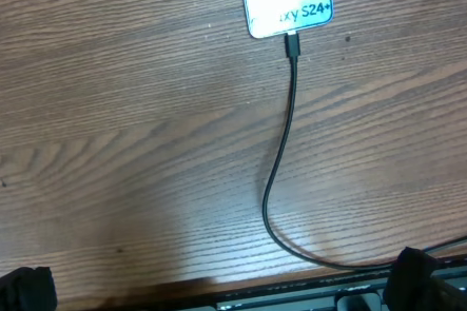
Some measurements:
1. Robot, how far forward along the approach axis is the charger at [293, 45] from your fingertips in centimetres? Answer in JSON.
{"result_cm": 26.0}
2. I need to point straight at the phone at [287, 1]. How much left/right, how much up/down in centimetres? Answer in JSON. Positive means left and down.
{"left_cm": -6.9, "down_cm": -7.0}
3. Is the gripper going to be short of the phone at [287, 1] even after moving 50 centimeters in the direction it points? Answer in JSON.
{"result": false}
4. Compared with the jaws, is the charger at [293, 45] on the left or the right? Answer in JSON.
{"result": "right"}
